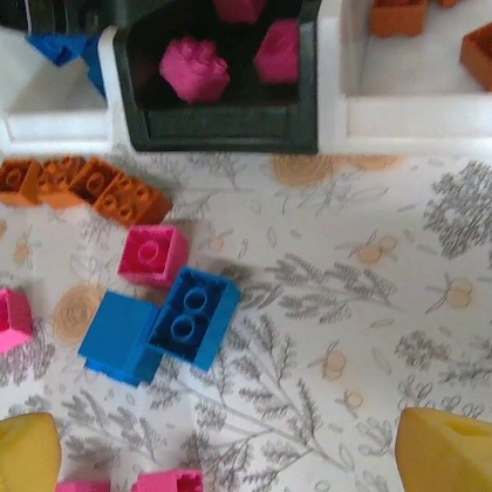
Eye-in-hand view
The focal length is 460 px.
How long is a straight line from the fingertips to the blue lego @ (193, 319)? 152mm, roughly.
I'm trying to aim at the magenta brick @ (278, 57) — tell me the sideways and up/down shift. Move 35mm right and 66mm up to align with the magenta brick @ (278, 57).
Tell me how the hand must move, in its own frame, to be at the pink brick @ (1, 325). In the end effector's own frame, reaching the pink brick @ (1, 325) takes a move of 138mm left, 85mm down and 172mm forward.
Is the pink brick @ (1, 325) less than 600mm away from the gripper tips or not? Yes
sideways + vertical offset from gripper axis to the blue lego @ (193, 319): To line the gripper up with the blue lego @ (193, 319) in its own frame, it should move 15mm left and 60mm down.
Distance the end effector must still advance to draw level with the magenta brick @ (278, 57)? About 239mm along the axis.
